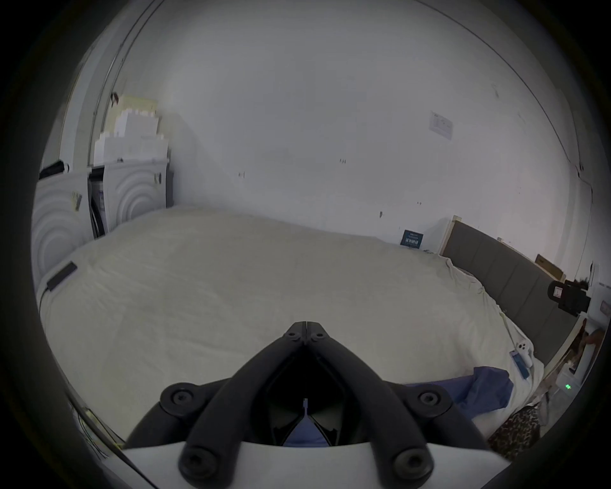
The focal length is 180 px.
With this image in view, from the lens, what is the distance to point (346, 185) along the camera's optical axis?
1113 mm

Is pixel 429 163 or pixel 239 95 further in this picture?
pixel 429 163

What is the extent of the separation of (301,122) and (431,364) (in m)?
1.31

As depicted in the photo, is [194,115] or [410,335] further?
[194,115]

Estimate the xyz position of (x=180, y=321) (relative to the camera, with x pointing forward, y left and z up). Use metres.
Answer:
(0.317, 0.281, -0.170)

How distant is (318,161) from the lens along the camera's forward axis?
1.06 m

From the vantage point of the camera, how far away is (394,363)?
32.6cm

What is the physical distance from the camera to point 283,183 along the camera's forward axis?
113.0cm

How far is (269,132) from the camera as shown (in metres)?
1.00

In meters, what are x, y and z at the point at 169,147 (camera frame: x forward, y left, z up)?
(1.033, 1.097, 0.788)

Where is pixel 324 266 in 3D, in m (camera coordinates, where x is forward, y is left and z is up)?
(0.685, -0.071, -0.081)

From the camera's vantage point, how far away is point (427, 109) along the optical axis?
2.754ft

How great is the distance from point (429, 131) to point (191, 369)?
5.367 ft

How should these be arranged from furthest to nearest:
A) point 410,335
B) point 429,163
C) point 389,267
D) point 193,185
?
point 193,185
point 429,163
point 389,267
point 410,335

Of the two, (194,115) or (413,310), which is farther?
(194,115)

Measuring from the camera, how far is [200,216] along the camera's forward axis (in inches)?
35.98

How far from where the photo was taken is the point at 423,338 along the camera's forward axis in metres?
0.40

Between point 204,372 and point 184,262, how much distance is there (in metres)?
0.39

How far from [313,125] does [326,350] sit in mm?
1207

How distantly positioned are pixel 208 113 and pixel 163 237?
976 mm

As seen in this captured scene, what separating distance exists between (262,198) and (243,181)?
0.18m

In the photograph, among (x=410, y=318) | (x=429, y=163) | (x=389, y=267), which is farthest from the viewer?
(x=429, y=163)

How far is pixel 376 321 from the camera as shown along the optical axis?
0.45 metres
